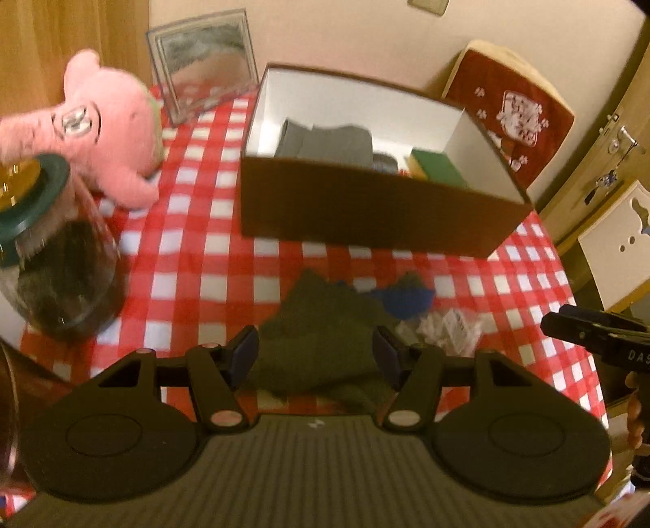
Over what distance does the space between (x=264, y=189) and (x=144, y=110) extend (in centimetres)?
18.3

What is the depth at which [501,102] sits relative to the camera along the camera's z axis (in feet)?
1.294

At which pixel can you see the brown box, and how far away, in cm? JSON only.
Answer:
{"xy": [366, 211], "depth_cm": 30.7}

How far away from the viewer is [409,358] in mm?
98

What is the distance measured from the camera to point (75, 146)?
0.725 feet

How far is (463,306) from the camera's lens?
1.132 feet

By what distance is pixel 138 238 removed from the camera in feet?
1.023

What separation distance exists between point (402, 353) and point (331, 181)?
200mm

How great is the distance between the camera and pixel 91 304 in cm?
20.6

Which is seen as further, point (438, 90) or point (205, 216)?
point (438, 90)

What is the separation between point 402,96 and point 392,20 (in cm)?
23.1

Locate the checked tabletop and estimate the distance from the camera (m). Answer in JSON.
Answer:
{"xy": [195, 260], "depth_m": 0.312}

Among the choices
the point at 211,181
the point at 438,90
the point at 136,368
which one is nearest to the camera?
the point at 136,368

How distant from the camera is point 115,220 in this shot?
1.043 ft

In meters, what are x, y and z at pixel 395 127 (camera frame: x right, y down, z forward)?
(0.139, -0.226, 0.480)

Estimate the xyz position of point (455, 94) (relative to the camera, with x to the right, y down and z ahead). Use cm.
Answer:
(24.4, -28.4, 43.1)

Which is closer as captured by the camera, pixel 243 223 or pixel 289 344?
pixel 289 344

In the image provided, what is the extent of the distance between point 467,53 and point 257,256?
0.459 m

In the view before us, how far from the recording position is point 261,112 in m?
0.391
